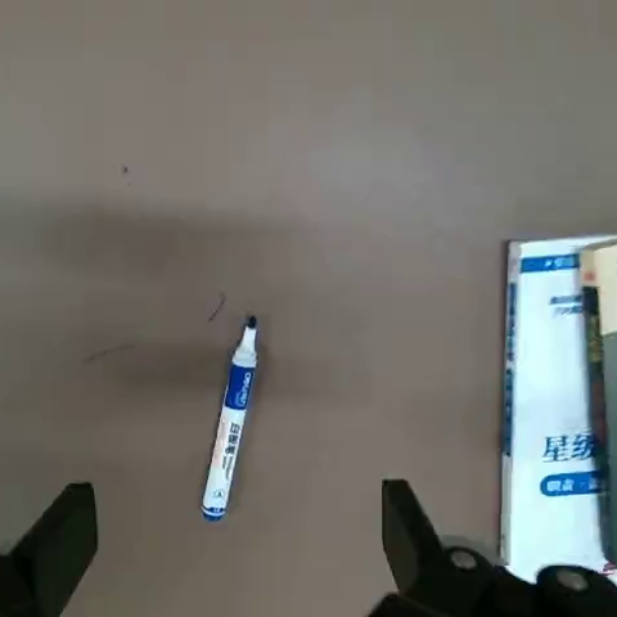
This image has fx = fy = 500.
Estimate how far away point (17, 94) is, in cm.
28.3
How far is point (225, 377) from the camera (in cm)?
31.5
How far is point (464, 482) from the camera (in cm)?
32.7
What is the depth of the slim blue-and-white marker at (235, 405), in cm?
32.7
